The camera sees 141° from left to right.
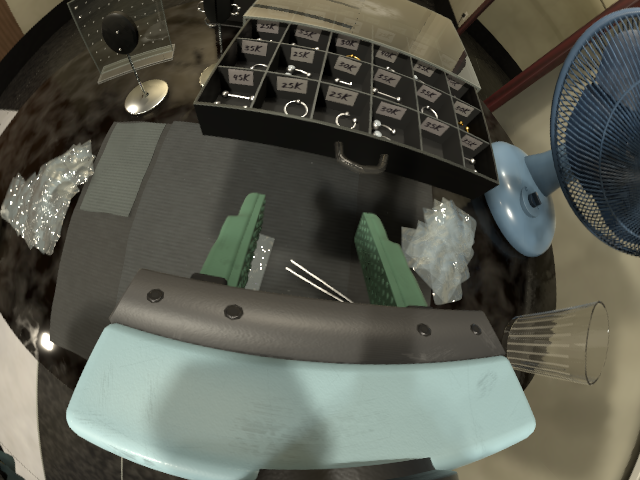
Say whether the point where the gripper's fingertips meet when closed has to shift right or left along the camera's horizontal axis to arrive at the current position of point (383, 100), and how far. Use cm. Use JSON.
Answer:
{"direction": "right", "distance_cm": 4.9}

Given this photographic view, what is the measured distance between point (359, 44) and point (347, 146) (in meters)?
0.118

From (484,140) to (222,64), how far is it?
0.715 feet

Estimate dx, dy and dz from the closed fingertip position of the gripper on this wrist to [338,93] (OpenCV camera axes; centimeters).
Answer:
(1.7, -8.9, 0.9)

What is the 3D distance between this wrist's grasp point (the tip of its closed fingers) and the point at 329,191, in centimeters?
15.5

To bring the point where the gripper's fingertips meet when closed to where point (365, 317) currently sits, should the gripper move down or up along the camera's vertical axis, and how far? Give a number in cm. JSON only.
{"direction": "down", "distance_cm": 3.3}

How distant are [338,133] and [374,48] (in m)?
0.120

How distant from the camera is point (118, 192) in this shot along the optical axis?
249 millimetres

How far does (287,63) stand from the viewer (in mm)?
178

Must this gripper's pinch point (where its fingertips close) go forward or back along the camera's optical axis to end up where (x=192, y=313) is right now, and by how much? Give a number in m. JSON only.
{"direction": "back", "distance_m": 0.098}

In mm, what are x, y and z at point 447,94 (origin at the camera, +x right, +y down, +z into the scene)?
(109, -125, 180)

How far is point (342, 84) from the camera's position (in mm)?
188

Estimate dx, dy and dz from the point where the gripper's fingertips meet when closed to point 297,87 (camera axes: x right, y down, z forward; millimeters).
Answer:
(-11, -93, 7)

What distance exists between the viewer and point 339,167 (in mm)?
311

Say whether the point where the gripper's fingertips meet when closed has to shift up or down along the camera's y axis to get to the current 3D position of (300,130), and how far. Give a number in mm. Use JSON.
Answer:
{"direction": "up", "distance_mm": 55}

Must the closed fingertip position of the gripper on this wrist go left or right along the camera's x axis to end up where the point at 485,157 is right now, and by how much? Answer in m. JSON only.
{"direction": "right", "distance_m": 0.143}

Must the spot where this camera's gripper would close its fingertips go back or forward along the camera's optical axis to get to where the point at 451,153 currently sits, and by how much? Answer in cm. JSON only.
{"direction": "forward", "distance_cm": 2.5}

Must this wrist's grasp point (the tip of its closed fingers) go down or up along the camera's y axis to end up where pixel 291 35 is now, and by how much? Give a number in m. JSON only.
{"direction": "up", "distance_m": 0.171}

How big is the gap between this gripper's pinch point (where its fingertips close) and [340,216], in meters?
0.146

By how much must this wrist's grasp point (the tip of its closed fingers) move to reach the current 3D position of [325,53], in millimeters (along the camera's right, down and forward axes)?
(9, -129, 11)
